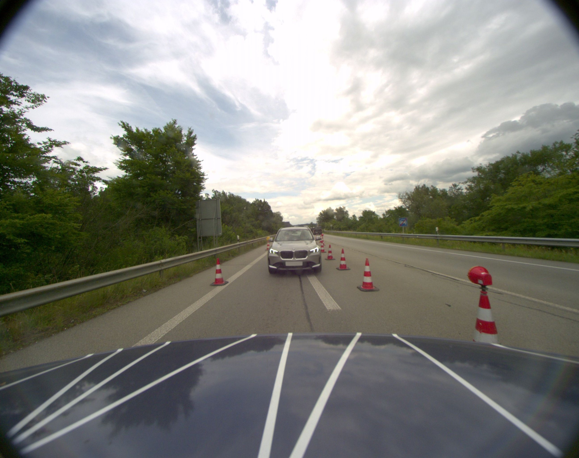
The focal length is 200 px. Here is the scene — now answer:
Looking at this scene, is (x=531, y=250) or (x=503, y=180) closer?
(x=531, y=250)

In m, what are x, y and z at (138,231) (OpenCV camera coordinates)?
(-9.79, 0.01, 13.06)

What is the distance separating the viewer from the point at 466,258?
937 centimetres

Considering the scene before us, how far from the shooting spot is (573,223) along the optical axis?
983 cm

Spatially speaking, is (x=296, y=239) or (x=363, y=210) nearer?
(x=296, y=239)

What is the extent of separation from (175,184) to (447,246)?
17.8 metres

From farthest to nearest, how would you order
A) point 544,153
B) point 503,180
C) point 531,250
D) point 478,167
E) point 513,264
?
point 478,167 > point 503,180 > point 544,153 > point 531,250 > point 513,264

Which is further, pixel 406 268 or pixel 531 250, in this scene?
pixel 531 250

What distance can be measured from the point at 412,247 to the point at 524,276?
8.50m

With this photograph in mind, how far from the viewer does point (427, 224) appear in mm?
20694

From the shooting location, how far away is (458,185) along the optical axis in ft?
199

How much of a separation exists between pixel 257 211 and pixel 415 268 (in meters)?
39.9

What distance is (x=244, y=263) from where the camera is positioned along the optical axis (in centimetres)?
1026

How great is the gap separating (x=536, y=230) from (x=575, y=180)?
3.87 meters

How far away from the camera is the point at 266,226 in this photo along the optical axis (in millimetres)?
45977

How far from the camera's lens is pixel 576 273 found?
6.09 m

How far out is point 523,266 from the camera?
7318 millimetres

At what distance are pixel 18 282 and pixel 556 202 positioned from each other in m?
22.3

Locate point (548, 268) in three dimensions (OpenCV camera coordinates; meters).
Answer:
(8.76, 1.24, 6.90)

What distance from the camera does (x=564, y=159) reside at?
1405 cm

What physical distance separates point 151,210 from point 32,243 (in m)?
7.64

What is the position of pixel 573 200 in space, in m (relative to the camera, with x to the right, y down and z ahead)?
(15.33, -1.69, 11.02)

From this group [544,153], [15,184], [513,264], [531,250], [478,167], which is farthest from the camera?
[478,167]
